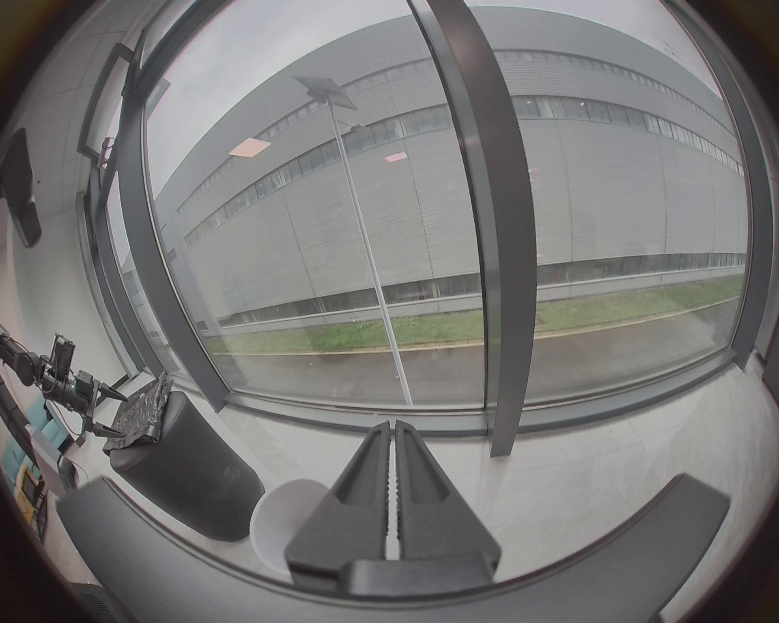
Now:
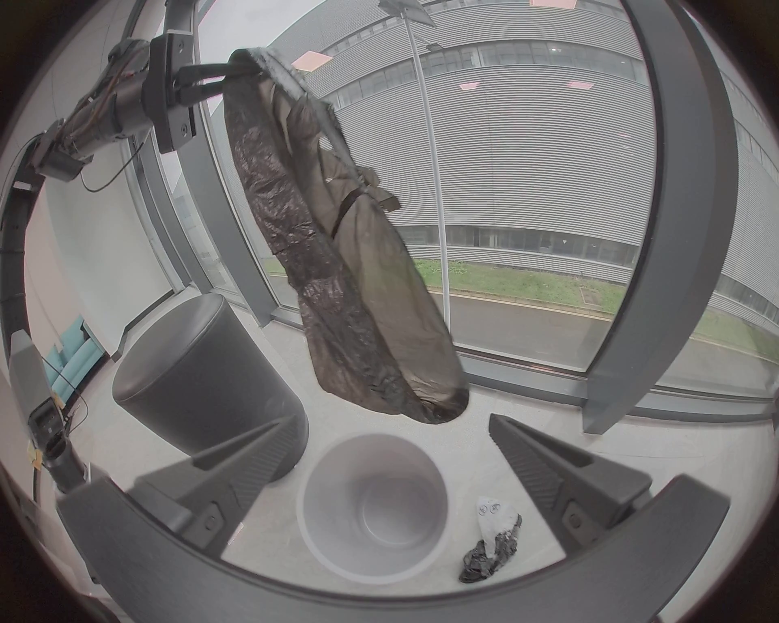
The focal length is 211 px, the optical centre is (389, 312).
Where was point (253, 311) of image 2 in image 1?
[207, 397]
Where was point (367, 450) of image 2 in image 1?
[298, 494]
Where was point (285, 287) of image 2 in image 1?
[231, 370]
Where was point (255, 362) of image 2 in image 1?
[213, 440]
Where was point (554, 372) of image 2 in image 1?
[459, 413]
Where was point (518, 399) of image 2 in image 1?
[431, 441]
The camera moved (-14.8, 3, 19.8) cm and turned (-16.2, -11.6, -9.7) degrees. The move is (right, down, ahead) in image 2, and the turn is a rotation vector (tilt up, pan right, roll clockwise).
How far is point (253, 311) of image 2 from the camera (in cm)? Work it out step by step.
In image 1: (207, 397)
Lens distortion: too large to triangulate
Depth: about 103.0 cm
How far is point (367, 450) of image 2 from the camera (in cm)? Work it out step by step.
In image 1: (298, 494)
Lens distortion: too large to triangulate
Depth: about 33.3 cm
